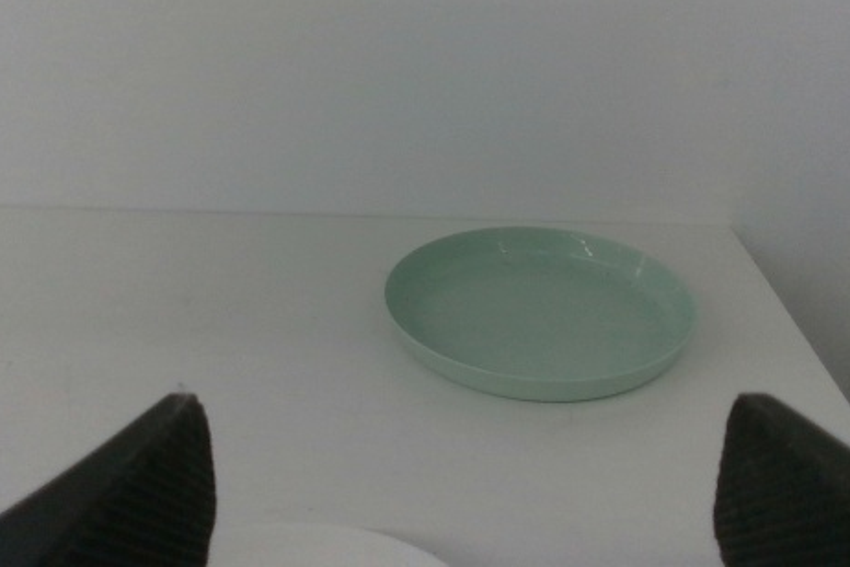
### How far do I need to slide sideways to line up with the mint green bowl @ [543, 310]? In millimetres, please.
66 millimetres right.

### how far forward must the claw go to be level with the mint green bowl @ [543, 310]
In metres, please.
0.366 metres.

